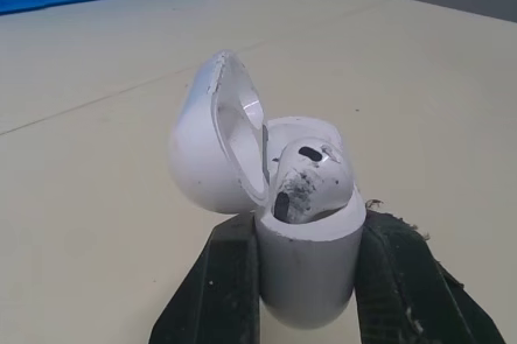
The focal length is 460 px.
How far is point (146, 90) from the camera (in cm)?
31.4
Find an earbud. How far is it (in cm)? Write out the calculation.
Location: (313, 180)
Edge pixels: (272, 180), (353, 180)
Size in the image = 353 - 272 = 81 px
Actual size: about 1.4 cm
Depth = focal length * actual size / size in the image = 460 * 1.4 / 81 = 8.0 cm
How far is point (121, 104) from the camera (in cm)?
29.4
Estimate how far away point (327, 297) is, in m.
0.08
